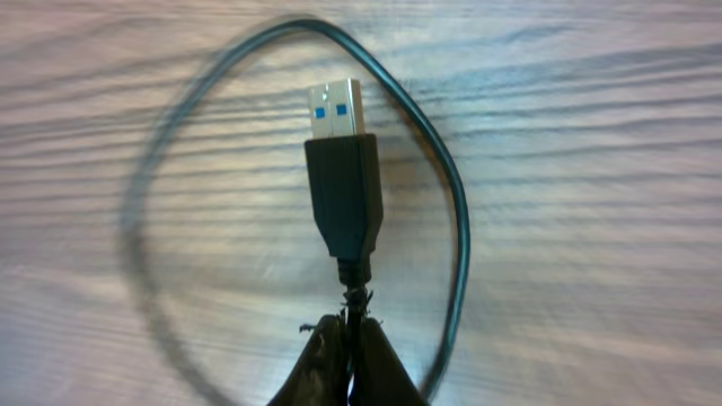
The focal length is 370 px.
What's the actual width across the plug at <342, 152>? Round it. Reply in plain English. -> Side to side, the width of the plug at <342, 152> is about 2 cm.
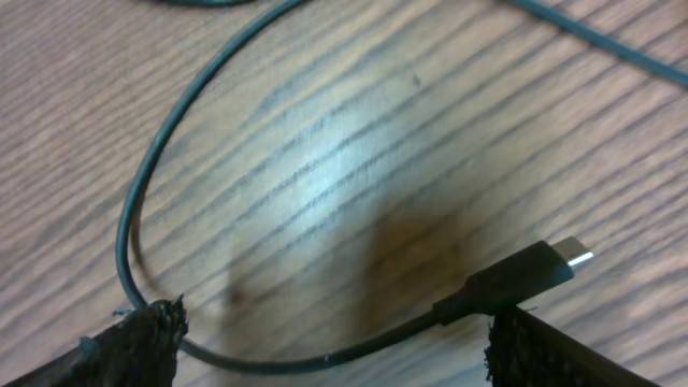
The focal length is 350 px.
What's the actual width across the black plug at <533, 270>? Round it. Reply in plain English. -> Side to side, the width of the black plug at <533, 270> is about 1 cm.
